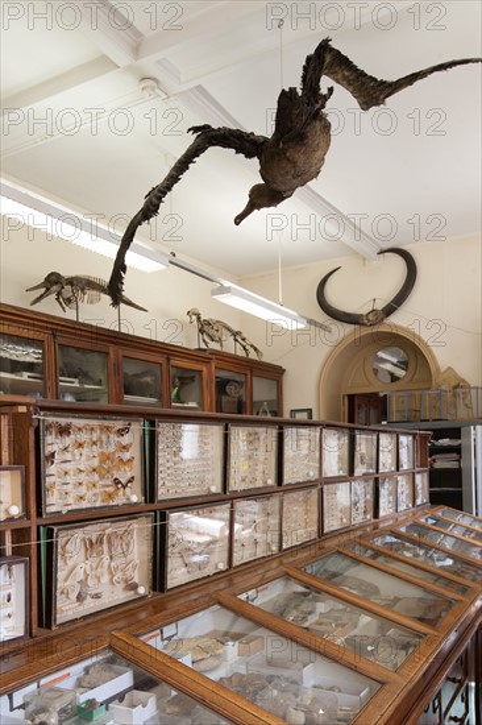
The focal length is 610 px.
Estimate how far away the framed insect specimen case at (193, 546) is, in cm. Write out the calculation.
Endpoints: (228, 503), (166, 589)
Physical size ≈ 40.5 cm
Size in pixels = √((228 - 166)² + (589 - 503)²) = 106 px
Distance from the camera = focal length · physical size / size in pixels = 610 · 40.5 / 106 = 233.1 cm
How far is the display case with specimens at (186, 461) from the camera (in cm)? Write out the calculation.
Endpoints: (190, 422), (190, 497)
Physical size ≈ 29.0 cm
Size in pixels = 497 - 422 = 75 px
Distance from the camera = focal length · physical size / size in pixels = 610 · 29.0 / 75 = 235.9 cm
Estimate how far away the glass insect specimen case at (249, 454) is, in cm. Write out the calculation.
Endpoints: (251, 425), (251, 489)
Physical size ≈ 28.9 cm
Size in pixels = 489 - 425 = 64 px
Distance from the camera = focal length · physical size / size in pixels = 610 · 28.9 / 64 = 275.5 cm
